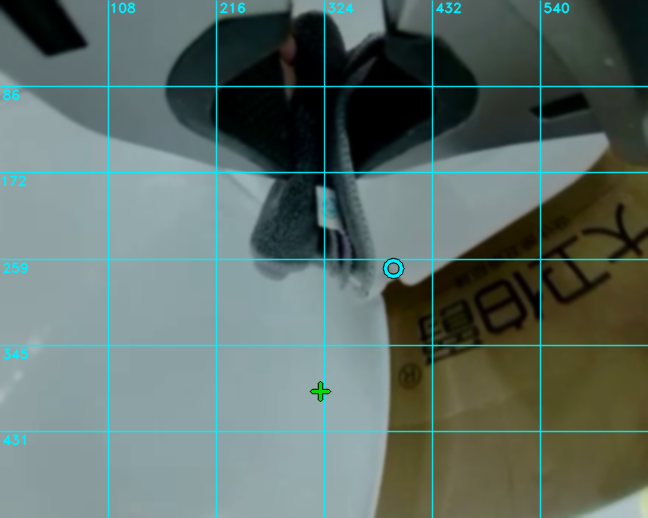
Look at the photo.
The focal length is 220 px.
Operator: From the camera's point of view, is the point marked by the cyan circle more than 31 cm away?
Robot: nope
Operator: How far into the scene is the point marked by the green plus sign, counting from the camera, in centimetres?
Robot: 11.9
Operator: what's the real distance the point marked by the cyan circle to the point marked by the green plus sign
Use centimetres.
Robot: 14.9
